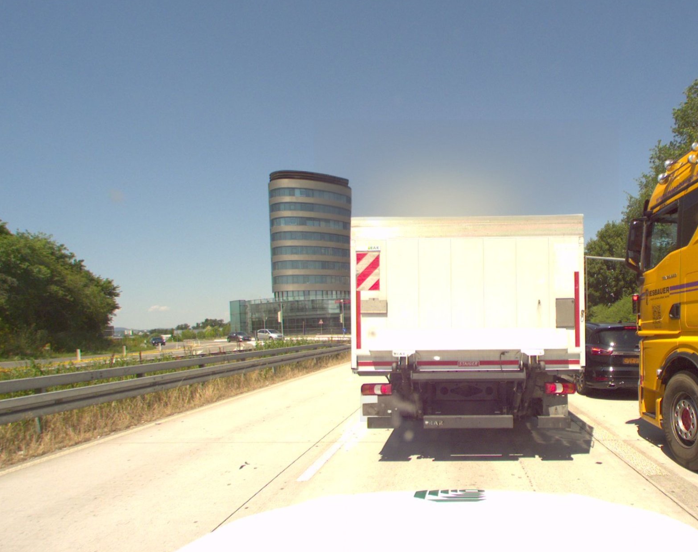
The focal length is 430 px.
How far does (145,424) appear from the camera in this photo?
7847 millimetres

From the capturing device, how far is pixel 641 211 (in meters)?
5.35

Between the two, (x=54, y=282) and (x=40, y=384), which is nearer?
(x=40, y=384)

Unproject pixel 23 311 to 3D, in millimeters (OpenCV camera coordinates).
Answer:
(-22232, 2828, 36324)

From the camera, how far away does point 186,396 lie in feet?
32.1

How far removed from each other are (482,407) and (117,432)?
571cm

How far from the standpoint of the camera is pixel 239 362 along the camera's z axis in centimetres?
1424

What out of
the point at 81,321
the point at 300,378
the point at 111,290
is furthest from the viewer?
the point at 111,290

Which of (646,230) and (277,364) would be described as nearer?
(646,230)

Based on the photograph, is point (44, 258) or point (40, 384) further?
point (44, 258)

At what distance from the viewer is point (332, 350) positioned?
1972 cm

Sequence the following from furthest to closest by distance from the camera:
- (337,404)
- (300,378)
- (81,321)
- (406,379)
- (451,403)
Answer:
(81,321) → (300,378) → (337,404) → (406,379) → (451,403)

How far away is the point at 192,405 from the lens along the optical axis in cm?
934

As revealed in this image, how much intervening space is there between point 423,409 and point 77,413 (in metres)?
6.00

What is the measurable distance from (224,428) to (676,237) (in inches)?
270

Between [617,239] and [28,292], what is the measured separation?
52.8 metres

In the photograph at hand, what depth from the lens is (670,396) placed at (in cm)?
415

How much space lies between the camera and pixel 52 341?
3618 centimetres

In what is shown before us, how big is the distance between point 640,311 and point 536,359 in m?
2.10

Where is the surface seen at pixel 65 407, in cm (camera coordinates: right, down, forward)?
(-401, 195, 722)

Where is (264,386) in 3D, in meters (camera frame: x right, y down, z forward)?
(-2.16, 3.00, 12.22)

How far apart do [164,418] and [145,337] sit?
4904 cm

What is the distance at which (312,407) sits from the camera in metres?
8.66
